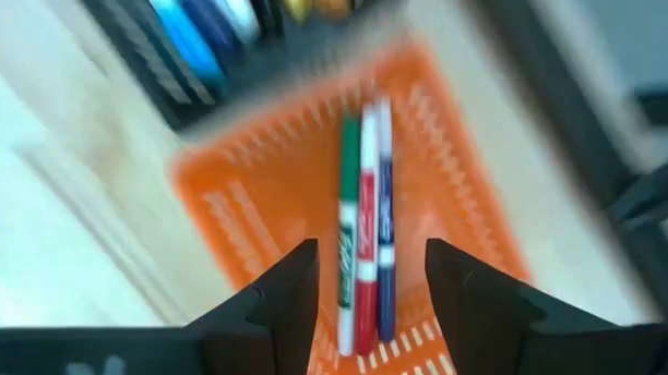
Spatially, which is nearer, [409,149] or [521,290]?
[521,290]

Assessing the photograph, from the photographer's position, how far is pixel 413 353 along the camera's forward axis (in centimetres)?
20.1

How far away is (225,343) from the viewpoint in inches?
1.61

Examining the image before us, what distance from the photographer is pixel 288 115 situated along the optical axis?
0.626 ft

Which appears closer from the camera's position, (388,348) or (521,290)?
(521,290)

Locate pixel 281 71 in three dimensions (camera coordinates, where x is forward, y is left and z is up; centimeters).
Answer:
(14.9, 2.2, 4.9)

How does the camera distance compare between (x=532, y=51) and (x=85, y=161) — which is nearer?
(x=532, y=51)

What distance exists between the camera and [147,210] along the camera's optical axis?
199mm

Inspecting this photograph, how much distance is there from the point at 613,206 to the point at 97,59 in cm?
28.2

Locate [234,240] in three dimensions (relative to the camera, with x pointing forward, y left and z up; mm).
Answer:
(196, 55, -29)

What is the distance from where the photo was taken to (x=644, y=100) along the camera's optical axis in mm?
193

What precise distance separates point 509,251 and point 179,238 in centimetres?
17.1

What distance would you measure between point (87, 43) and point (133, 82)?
1.18 inches

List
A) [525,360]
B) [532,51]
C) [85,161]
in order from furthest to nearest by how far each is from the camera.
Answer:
[85,161] → [532,51] → [525,360]

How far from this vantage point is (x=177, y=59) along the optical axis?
16.7cm

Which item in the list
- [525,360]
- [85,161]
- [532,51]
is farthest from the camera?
[85,161]

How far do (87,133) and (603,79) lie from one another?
0.274 metres

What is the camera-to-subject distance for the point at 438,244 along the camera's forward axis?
0.325ft

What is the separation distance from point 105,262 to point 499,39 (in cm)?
25.0

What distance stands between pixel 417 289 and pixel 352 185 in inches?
2.93

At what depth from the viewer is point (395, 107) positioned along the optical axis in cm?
19.0

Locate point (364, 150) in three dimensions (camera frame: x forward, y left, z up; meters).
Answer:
(0.182, -0.015, 0.019)

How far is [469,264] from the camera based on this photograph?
3.33 inches
